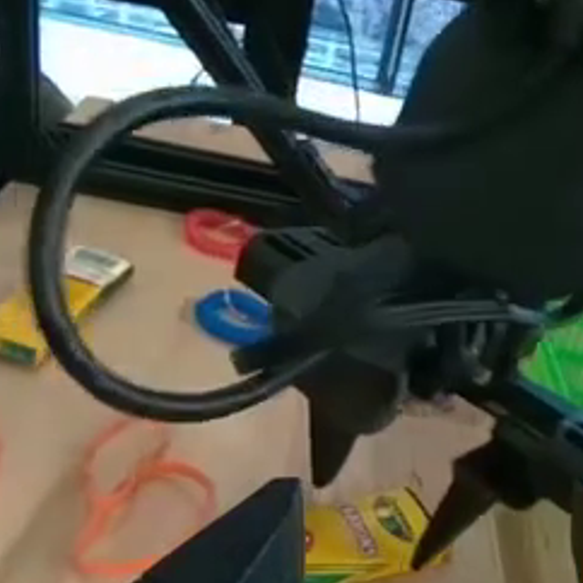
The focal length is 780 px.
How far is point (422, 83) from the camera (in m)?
0.18
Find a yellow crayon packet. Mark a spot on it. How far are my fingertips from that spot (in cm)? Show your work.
Where the fingertips would meet: at (454, 502), depth ≈ 10.9 cm
Yellow crayon packet: at (360, 536), depth ≈ 33.6 cm
Forward = object depth - fingertip depth = 33.6 - 10.9 = 22.7 cm
Right of the fingertips ≈ -1.9 cm
Down from the fingertips ≈ 5.3 cm
Straight-line distance = sqrt(forward^2 + right^2 + down^2) = sqrt(22.7^2 + (-1.9)^2 + 5.3^2) = 23.4 cm
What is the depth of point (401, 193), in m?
0.19
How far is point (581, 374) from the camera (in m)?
0.47
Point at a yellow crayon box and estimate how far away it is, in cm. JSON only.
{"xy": [8, 336], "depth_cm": 38.7}
